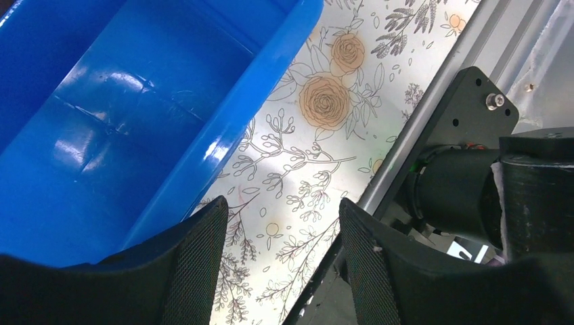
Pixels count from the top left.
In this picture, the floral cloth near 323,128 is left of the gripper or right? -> Relative to my fingers, the floral cloth near 323,128 is on my right.
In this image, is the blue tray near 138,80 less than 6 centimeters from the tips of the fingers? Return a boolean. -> false
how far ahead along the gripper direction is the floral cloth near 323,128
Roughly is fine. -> The fingertips would draw level with the floral cloth near 323,128 after a forward move of 3 inches.
